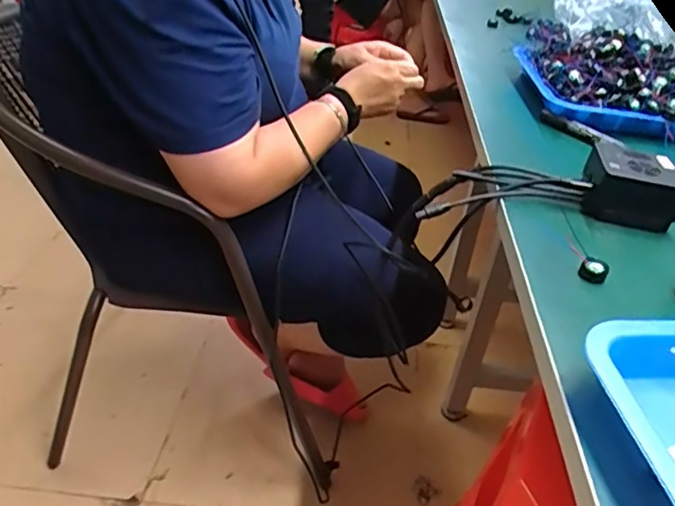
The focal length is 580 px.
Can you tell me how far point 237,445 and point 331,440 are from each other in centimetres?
19.6

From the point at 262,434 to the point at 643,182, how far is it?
93.8cm

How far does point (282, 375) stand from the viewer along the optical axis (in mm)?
1037

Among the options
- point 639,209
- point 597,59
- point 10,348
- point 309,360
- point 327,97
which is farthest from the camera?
point 10,348

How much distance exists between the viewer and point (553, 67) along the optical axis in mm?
762

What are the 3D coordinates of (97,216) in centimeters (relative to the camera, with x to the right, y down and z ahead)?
(-33.7, -5.2, 84.2)

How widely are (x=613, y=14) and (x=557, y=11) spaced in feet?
0.376

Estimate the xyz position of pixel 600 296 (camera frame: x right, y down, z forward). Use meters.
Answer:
(0.204, 0.034, 0.439)

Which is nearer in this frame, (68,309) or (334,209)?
(334,209)

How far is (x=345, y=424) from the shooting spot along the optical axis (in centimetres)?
118.7

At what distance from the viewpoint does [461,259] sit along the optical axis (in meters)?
1.440

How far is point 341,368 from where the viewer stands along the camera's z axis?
117.8cm

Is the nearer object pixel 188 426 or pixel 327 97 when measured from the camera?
pixel 327 97

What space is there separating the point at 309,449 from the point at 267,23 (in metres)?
0.776

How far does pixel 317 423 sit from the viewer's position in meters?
1.191

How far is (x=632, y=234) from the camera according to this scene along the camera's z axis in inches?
20.44

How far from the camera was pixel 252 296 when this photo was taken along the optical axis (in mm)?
933

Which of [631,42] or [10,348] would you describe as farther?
[10,348]

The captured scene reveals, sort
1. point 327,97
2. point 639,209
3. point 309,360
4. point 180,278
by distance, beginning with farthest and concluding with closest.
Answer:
point 309,360
point 180,278
point 327,97
point 639,209

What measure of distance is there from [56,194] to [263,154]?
307 millimetres

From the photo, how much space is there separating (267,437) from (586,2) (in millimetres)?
1129

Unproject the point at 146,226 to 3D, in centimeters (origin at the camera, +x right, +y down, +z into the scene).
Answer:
(-27.3, -3.7, 85.2)

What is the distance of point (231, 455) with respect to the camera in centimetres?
118.1
